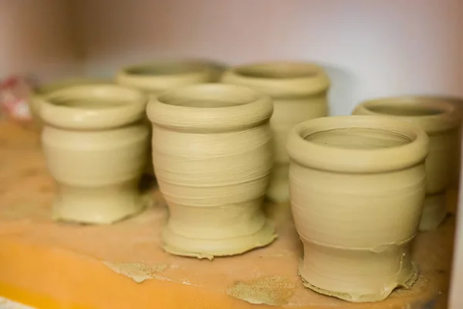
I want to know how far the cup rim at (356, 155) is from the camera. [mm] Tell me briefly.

478 millimeters or so.

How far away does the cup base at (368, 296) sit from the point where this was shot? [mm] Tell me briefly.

Estimated at 507 millimeters.

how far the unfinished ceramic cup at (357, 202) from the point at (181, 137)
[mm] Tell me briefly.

Close to 123 millimeters.

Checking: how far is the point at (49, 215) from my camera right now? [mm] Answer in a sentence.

It's 629 millimeters away.

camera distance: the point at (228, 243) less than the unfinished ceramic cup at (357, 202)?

no

